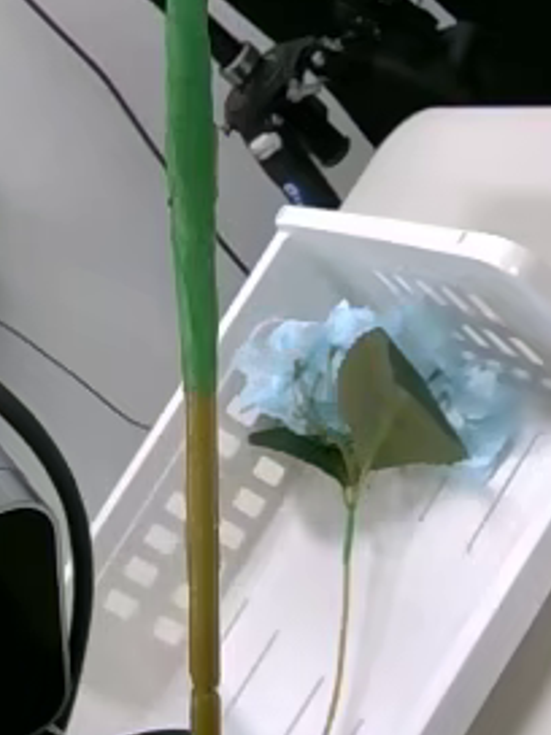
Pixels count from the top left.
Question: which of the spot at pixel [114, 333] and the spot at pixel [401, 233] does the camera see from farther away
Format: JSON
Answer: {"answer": "spot at pixel [114, 333]"}

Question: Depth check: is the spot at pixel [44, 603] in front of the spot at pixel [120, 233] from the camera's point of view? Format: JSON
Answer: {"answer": true}

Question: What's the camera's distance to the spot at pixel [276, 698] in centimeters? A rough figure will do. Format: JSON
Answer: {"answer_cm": 64}

